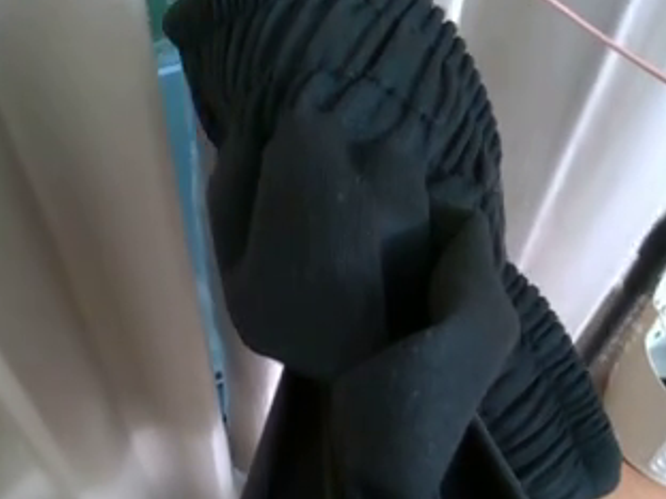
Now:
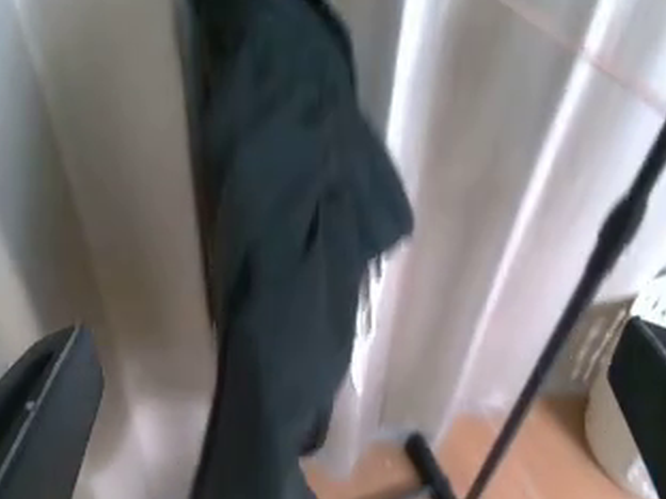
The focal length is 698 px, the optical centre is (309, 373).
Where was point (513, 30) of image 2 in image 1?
[538, 18]
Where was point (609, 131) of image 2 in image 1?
[638, 116]
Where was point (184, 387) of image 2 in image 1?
[185, 405]
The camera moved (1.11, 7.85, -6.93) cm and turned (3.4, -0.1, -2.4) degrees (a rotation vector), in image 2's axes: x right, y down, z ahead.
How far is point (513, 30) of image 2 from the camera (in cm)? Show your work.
Same point in image 1: (538, 18)
Lens distortion: small
Without the rotation = (538, 18) rotated by (-3.4, 0.1, 2.4) degrees = (547, 78)
Shift in y = 78 - 30 = 48 px
Pixels from centre = 78 - 373 = -295 px
Depth = (focal length × move down - pixels from centre × move ahead) / shift = (698 × 7.85 - (-295) × (-6.93)) / 48 = (5479.3 - 2044.35) / 48 = 3434.95 / 48 = 71.6 cm
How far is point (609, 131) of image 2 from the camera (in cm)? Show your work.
Same point in image 1: (638, 116)
Lens distortion: small
Without the rotation = (638, 116) rotated by (-3.4, 0.1, 2.4) degrees = (643, 176)
Shift in y = 176 - 131 = 45 px
Pixels from centre = 176 - 373 = -197 px
Depth = (focal length × move down - pixels from centre × move ahead) / shift = (698 × 7.85 - (-197) × (-6.93)) / 45 = (5479.3 - 1365.21) / 45 = 4114.09 / 45 = 91.4 cm
